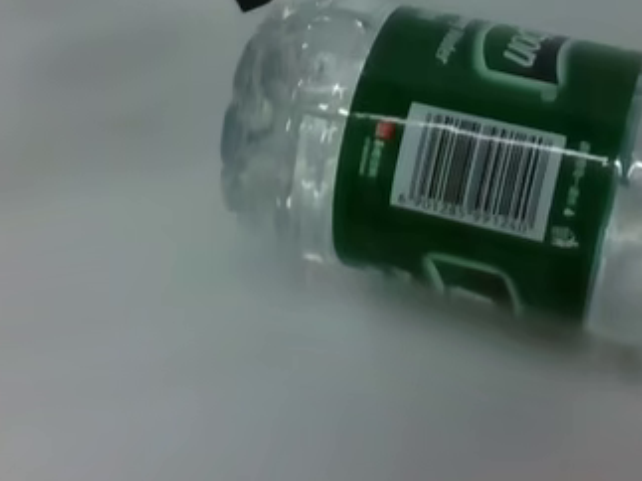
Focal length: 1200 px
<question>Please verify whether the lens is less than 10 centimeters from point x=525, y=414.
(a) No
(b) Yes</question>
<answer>(a) No</answer>
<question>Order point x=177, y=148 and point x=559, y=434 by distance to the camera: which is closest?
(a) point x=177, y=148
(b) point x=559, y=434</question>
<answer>(b) point x=559, y=434</answer>
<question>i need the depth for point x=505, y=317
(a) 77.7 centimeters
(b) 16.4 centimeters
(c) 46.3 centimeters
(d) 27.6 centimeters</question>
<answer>(d) 27.6 centimeters</answer>
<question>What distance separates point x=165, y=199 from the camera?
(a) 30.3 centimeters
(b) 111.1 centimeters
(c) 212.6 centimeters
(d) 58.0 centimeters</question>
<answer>(a) 30.3 centimeters</answer>
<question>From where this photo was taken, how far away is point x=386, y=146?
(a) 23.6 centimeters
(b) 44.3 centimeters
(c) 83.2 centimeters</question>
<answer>(a) 23.6 centimeters</answer>
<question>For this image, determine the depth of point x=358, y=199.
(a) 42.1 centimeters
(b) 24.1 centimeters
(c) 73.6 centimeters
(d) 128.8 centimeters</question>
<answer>(b) 24.1 centimeters</answer>
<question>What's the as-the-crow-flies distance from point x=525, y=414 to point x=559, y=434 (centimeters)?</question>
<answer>0.8 centimeters.</answer>
